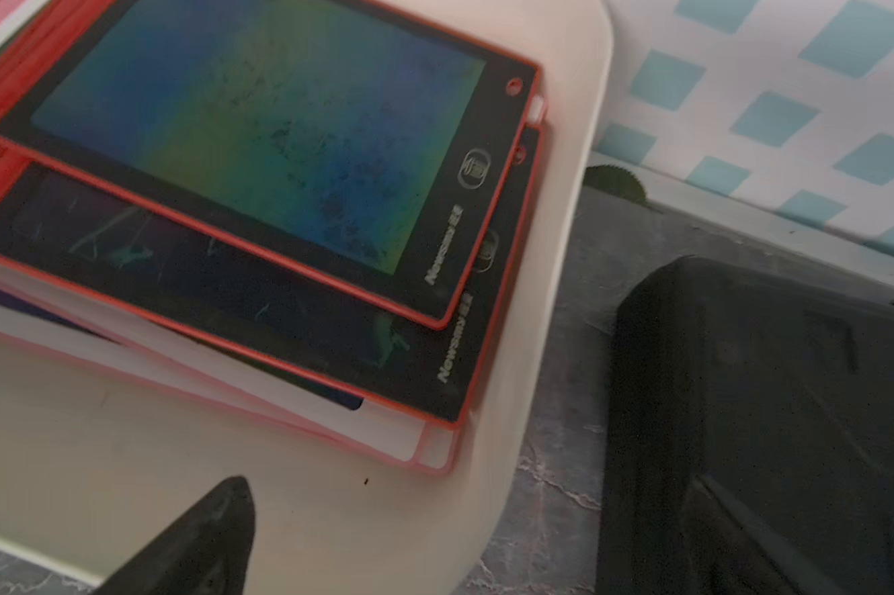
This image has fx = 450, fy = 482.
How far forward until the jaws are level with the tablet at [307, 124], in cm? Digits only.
15.1
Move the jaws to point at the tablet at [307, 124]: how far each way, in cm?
left: 7.8, then up: 4.6
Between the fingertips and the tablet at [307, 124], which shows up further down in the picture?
the fingertips
